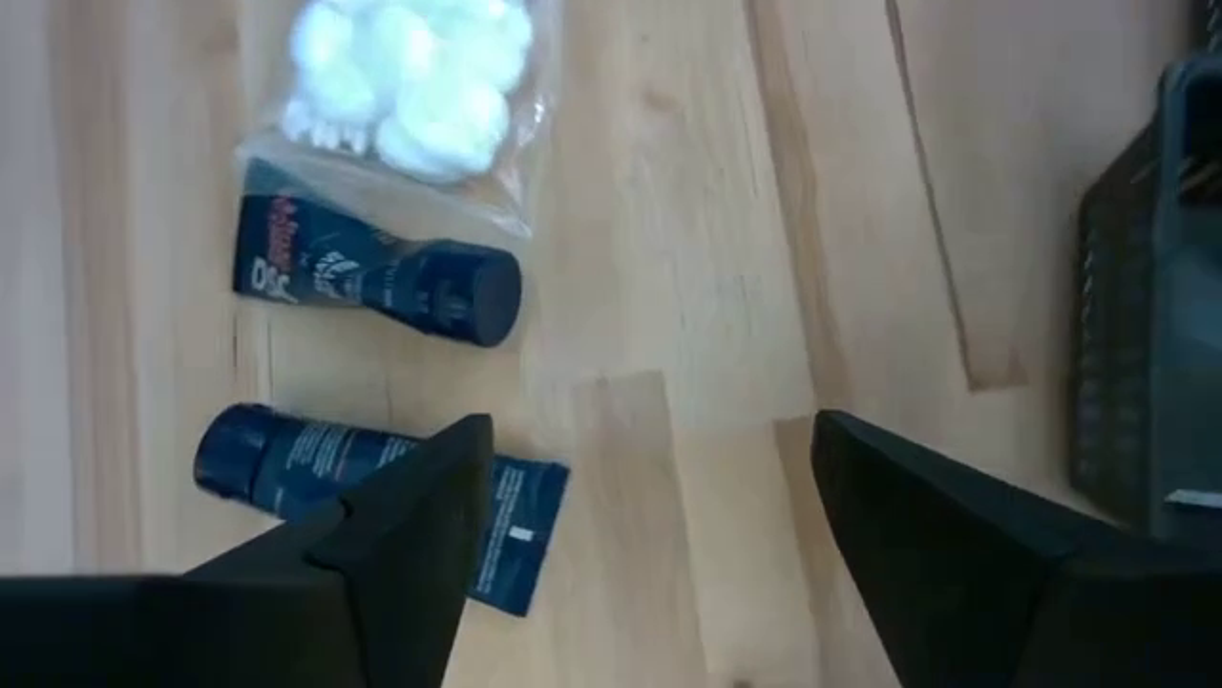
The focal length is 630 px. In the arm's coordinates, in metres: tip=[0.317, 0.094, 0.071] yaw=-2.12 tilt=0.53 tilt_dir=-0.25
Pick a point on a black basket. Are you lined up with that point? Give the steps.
Black basket: pixel (1148, 356)
Spot straight below the gripper: (690, 440)
Offset right in the picture ≈ 0.098 m
Offset up in the picture ≈ 0.018 m
Picture right, in the arm's axes = (cos(yaw), sin(yaw)) = (cos(-2.12), sin(-2.12)) = (-0.522, -0.853)
Picture up, in the arm's axes = (-sin(yaw), cos(yaw)) = (0.853, -0.522)
Move = offset right · picture right + offset up · picture up = 0.098 · (-0.522, -0.853) + 0.018 · (0.853, -0.522) = (-0.036, -0.093) m
Goal = tip + move = (0.317, 0.094) + (-0.036, -0.093) = (0.281, 0.001) m
Distance to move = √((-0.036)² + (-0.093)²) = 0.100 m
Lined up (within 0.02 m)? 0.100 ≥ 0.02, so no
